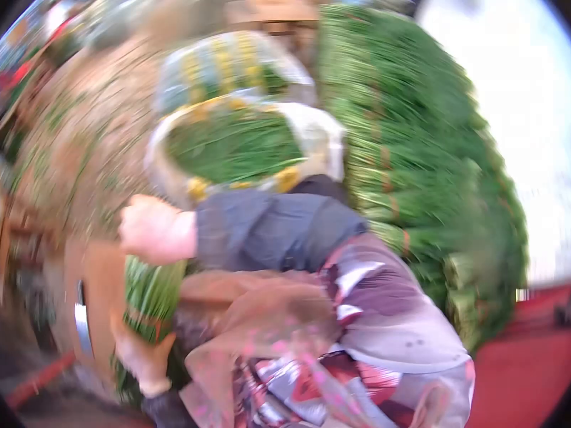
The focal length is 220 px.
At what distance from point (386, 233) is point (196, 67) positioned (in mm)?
880

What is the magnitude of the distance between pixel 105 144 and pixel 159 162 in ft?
1.983

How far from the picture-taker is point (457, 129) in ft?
2.397

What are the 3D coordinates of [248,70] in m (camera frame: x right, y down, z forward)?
(-0.141, -0.560, 0.717)

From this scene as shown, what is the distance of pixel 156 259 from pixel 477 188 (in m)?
1.031

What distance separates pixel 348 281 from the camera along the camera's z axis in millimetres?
203

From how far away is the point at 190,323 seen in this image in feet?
1.295

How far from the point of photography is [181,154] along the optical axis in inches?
25.00

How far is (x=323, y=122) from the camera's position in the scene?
1.730ft

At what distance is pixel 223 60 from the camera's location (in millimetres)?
675

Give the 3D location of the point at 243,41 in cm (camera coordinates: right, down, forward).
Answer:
(-17.1, -71.9, 68.9)

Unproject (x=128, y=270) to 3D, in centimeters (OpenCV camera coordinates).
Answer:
(-26.0, 9.4, 28.8)

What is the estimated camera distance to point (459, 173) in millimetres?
654

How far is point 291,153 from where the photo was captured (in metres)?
0.641

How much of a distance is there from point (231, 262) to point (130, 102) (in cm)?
123.2

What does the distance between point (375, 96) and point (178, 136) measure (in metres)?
0.717

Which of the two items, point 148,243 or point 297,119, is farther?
point 297,119

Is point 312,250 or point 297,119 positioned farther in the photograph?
point 297,119

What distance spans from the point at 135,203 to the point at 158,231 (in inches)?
2.33

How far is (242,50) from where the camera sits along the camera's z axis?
0.688 m
